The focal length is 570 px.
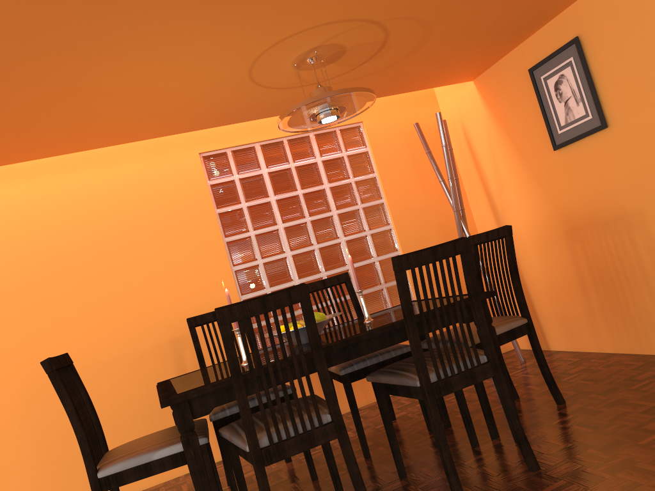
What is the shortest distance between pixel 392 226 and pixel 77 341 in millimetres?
1972

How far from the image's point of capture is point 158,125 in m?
2.69

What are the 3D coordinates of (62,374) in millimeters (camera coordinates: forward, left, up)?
(2000, 935, -454)

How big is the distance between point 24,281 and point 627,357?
10.2 ft

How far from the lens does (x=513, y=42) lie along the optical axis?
2.98 metres

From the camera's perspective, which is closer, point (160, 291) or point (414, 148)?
point (160, 291)

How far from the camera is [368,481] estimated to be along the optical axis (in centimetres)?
218

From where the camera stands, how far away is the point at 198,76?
227 cm

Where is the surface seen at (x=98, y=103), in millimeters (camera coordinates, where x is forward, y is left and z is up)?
(2253, 911, 563)

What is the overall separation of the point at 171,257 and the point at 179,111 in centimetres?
94

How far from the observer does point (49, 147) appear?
8.40ft

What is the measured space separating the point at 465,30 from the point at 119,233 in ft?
6.82

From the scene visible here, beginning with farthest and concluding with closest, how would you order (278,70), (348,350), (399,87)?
1. (399,87)
2. (278,70)
3. (348,350)

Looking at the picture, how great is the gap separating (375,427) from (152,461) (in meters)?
1.32

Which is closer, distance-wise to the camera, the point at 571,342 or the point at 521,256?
the point at 571,342

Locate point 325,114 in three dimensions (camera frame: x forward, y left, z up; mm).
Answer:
(2366, 7, 546)

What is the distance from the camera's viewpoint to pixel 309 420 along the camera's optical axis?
1.69 meters

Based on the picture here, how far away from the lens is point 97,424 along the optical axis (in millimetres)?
2112

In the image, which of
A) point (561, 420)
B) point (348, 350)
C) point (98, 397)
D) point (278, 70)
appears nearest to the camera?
point (348, 350)

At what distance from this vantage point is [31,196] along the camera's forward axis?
302 cm

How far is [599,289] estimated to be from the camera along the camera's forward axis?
296 centimetres

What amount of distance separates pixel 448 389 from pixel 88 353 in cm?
203

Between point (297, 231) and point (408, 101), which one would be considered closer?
point (297, 231)
